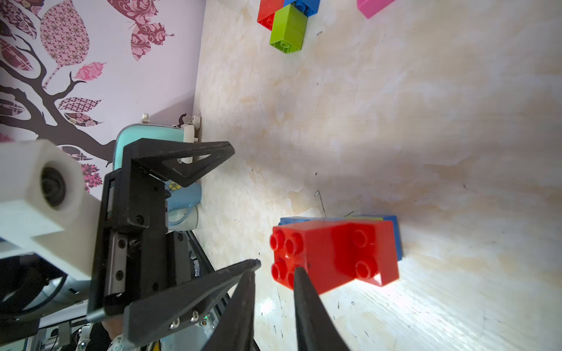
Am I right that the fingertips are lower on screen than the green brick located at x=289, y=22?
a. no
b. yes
b
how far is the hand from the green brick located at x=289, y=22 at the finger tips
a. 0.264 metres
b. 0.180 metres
a
